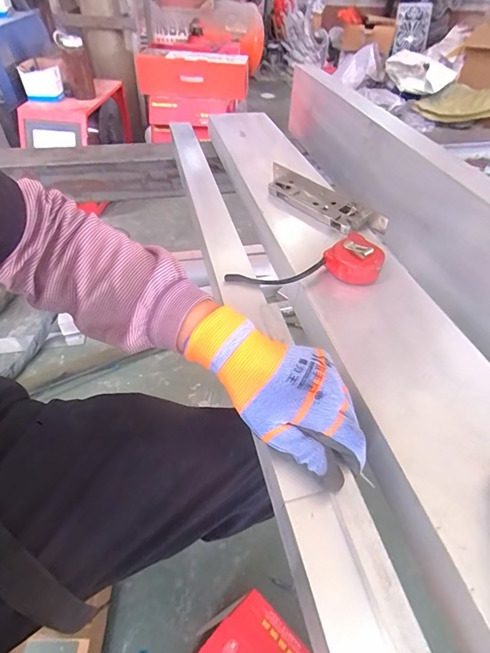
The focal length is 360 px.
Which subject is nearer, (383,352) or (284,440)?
(284,440)

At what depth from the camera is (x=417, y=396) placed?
0.341m

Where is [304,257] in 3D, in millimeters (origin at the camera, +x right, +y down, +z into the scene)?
(79, -91, 485)

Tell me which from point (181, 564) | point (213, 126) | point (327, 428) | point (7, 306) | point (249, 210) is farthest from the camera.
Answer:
point (7, 306)

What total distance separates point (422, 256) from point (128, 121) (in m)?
1.773

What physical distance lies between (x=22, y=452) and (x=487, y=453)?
0.428 meters

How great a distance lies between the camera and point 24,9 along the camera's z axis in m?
1.697

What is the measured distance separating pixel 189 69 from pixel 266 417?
1.910 meters

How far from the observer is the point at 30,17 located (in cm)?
168.4

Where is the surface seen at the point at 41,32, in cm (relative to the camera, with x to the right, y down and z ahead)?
(-94.7, -136.6, 169.6)

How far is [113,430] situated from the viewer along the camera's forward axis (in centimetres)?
40.1

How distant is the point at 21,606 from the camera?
0.298 metres

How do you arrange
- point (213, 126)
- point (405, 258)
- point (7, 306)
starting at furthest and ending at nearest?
point (7, 306), point (213, 126), point (405, 258)

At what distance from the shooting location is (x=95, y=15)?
1731 mm

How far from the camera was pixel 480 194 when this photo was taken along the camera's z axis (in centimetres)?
41.9

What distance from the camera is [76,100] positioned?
147.6 centimetres

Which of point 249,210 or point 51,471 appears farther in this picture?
point 249,210

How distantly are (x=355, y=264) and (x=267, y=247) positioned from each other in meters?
0.161

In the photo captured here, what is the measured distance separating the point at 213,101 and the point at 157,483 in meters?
1.754

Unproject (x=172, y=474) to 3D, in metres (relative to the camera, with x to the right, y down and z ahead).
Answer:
(-0.078, 0.158, 0.389)

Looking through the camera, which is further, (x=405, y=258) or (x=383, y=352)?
(x=405, y=258)

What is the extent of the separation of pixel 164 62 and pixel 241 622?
6.735 ft

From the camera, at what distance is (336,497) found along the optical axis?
265mm
